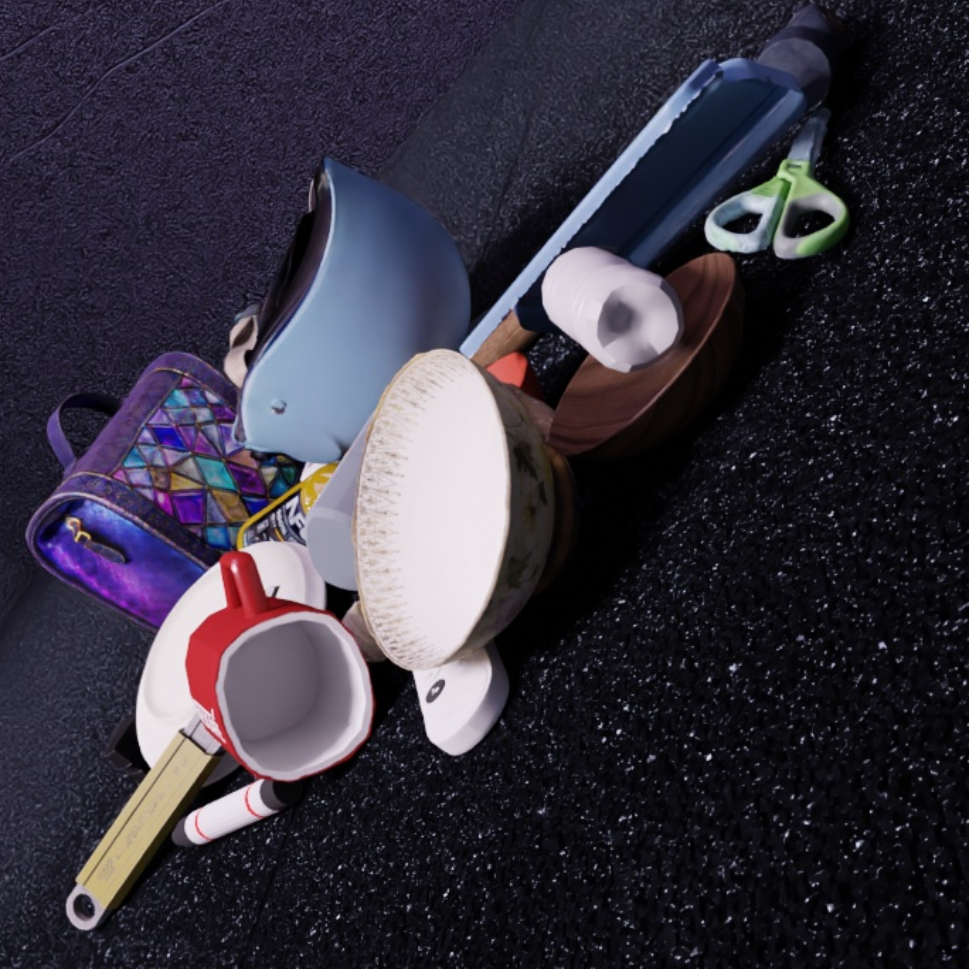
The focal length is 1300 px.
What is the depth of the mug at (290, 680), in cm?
69.0
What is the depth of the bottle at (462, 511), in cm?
68.3
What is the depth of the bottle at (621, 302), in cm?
61.2
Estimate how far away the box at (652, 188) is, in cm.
70.3
